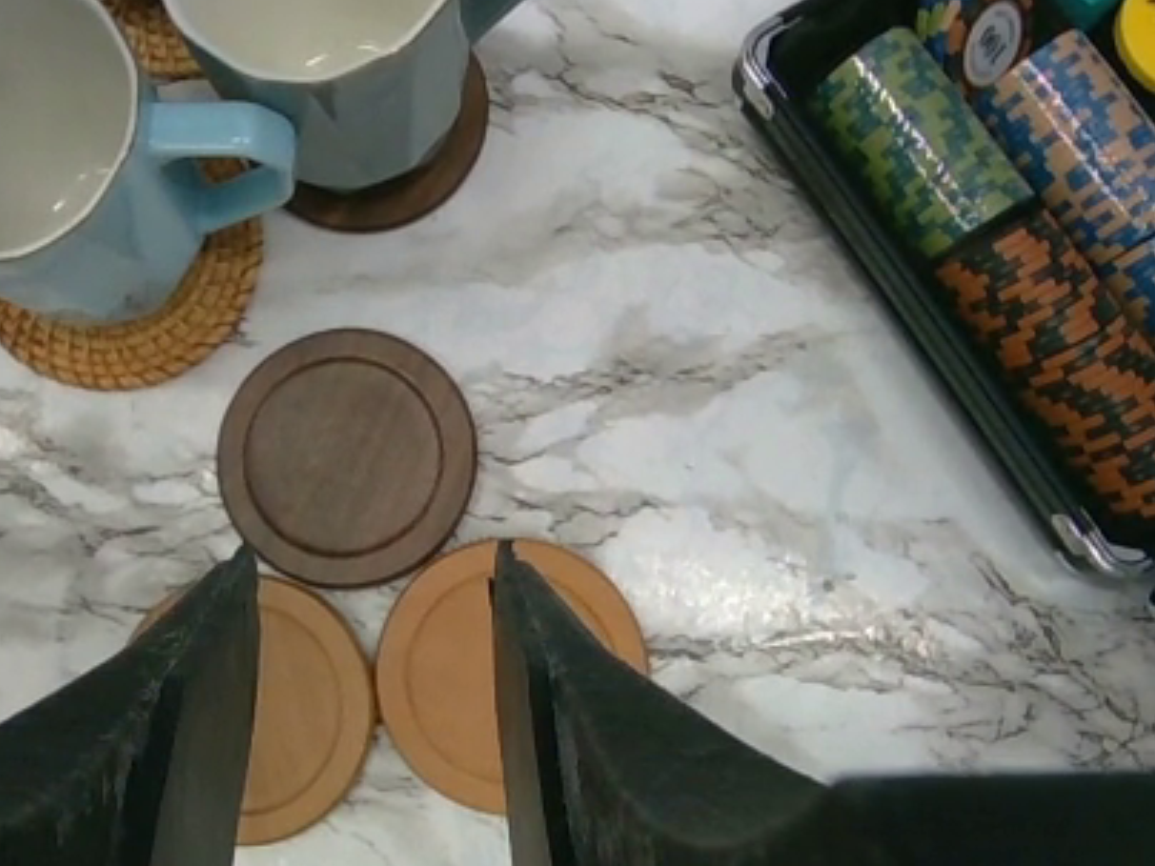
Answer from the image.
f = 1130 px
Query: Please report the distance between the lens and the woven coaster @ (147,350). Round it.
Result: approximately 40 centimeters
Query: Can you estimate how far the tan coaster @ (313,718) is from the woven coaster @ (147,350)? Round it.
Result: approximately 14 centimeters
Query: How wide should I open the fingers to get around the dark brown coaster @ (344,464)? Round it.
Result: approximately 9 centimeters
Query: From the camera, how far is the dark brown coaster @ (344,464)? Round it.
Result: approximately 39 centimeters
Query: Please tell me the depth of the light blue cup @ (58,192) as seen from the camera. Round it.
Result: approximately 31 centimeters
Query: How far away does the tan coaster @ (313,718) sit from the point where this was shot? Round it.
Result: approximately 37 centimeters
